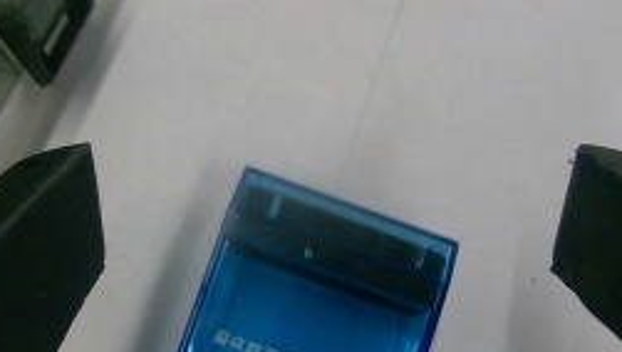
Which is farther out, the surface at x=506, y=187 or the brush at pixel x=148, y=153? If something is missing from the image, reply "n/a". n/a
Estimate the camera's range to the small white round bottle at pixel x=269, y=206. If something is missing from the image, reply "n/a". n/a
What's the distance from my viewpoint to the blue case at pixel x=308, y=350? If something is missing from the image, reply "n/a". 4.2 inches.
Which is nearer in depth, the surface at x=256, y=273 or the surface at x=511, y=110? The surface at x=256, y=273.
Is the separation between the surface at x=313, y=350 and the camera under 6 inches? Yes.
